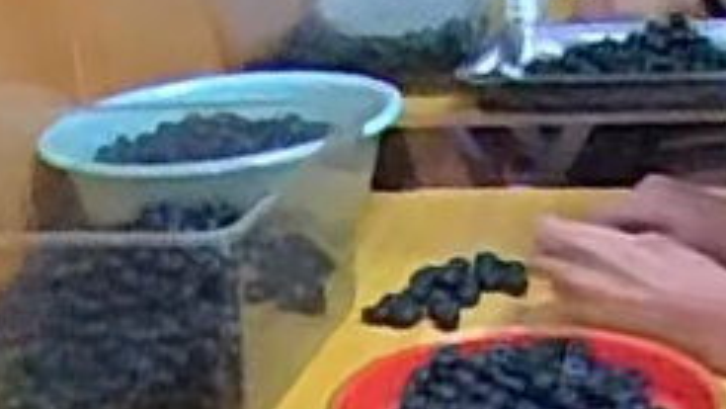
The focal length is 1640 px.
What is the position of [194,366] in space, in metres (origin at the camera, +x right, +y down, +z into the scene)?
(-0.098, 0.094, 0.952)

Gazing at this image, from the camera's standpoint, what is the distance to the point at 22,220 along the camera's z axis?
1.221m

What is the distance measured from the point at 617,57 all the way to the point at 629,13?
62mm

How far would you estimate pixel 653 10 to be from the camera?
1528mm

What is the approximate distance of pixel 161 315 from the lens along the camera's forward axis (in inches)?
39.86

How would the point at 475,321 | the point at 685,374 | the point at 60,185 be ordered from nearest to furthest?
1. the point at 685,374
2. the point at 475,321
3. the point at 60,185

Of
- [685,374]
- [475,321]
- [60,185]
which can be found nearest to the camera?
[685,374]

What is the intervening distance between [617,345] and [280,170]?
0.297m

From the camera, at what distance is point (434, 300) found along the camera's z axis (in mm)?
1114

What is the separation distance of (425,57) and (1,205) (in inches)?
19.88

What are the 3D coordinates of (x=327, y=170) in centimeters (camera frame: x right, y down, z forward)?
(-2.8, -2.7, 128.6)

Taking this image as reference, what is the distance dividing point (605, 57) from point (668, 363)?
591 millimetres

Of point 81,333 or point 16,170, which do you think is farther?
point 16,170

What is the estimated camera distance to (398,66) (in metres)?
1.584

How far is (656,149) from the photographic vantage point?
1.715m

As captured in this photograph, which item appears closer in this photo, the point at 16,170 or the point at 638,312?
the point at 638,312

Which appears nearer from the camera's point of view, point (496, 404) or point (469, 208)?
point (496, 404)

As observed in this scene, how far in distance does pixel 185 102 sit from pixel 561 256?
0.364 meters

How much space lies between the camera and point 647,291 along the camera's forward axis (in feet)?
3.240

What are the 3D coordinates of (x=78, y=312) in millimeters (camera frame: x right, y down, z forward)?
(-179, 68, 1028)

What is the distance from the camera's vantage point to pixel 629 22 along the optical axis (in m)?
1.519

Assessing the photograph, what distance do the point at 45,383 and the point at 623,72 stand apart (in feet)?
2.260

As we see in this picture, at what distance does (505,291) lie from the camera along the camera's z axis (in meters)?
1.109
